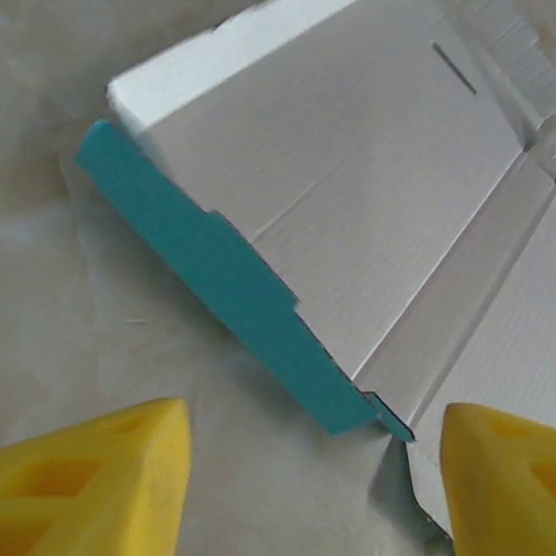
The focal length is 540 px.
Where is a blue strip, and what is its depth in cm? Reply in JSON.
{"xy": [199, 244], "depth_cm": 16.5}
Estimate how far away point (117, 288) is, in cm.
18.8
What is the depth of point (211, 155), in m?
0.23
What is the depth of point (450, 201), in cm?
27.8
